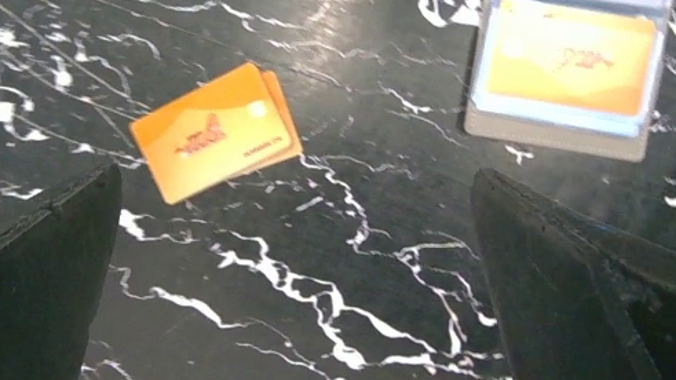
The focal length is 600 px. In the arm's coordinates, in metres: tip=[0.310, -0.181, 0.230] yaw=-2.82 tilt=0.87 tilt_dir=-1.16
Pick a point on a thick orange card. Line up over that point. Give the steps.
Thick orange card: at (573, 54)
Where the gripper would land: (333, 134)
Error right in the image ≈ 0.135 m
Error up in the image ≈ 0.047 m
Image right, in the arm's axes = (cos(yaw), sin(yaw)) = (cos(-2.82), sin(-2.82)) = (-0.949, -0.316)
Image up, in the arm's axes = (-sin(yaw), cos(yaw)) = (0.316, -0.949)
Move = error right * image right + error up * image up = 0.135 * (-0.949, -0.316) + 0.047 * (0.316, -0.949) = (-0.113, -0.087) m
Goal = tip + move = (0.310, -0.181) + (-0.113, -0.087) = (0.197, -0.268) m
Distance to move = sqrt((-0.113)^2 + (-0.087)^2) = 0.143 m
Lined up before moving (within 0.02 m)? 0.143 >= 0.02, so no
